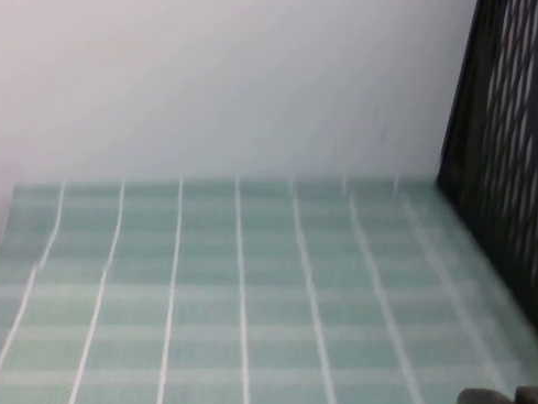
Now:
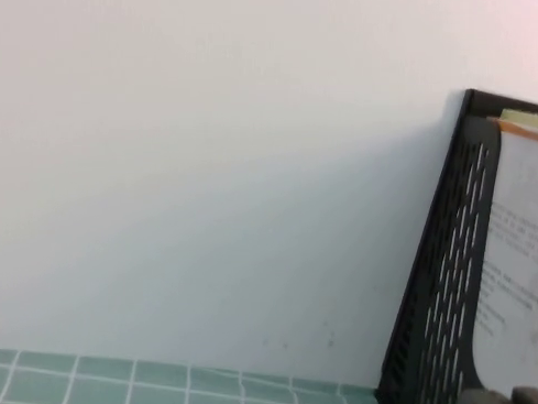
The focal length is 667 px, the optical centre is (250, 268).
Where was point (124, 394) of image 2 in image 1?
[175, 215]
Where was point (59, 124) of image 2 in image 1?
out of view
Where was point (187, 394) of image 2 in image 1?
[238, 208]
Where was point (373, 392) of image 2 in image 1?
[434, 179]
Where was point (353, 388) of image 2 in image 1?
[412, 177]
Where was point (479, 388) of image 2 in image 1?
out of view
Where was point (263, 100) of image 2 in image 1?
out of view
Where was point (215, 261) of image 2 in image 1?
[247, 62]
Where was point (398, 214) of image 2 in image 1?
out of view
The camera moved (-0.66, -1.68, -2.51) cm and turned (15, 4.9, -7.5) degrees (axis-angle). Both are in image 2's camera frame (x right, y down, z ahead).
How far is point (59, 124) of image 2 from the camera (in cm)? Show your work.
Same point in image 1: out of view, so can't triangulate
Depth ≈ 52.8 cm
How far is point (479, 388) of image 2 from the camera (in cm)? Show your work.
Same point in image 1: out of view, so can't triangulate
Depth ≈ 45.4 cm
